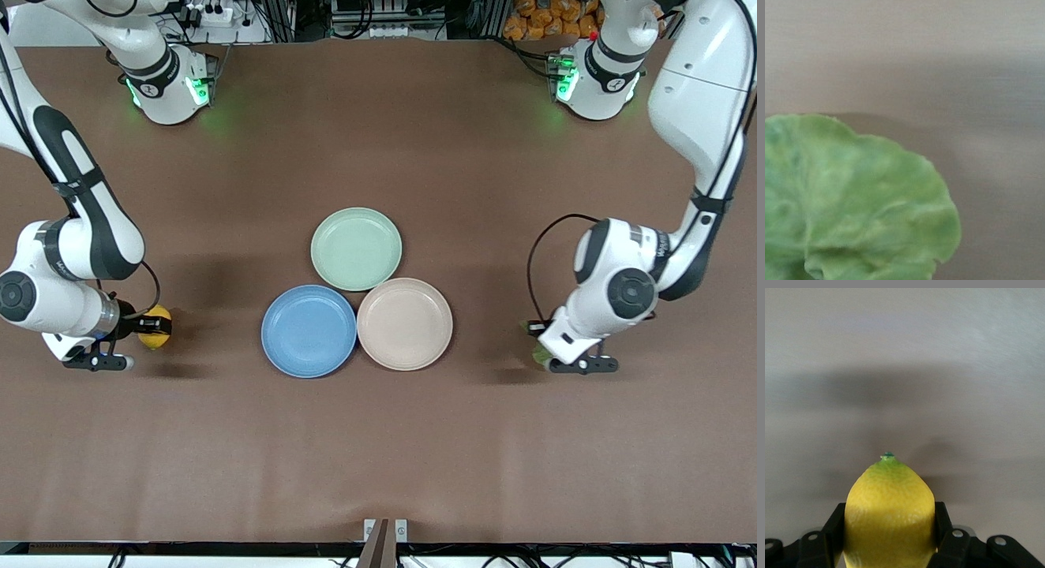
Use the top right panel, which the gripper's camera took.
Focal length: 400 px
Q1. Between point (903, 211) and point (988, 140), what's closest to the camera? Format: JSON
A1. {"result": "point (903, 211)"}

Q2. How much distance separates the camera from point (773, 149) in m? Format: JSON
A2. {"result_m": 0.135}

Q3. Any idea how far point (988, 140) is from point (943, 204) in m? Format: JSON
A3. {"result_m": 0.038}

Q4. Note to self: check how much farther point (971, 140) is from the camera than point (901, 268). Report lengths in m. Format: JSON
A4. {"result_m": 0.033}

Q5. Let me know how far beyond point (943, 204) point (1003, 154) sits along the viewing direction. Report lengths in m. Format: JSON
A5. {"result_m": 0.025}

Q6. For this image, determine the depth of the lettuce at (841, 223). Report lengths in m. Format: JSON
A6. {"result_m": 0.128}

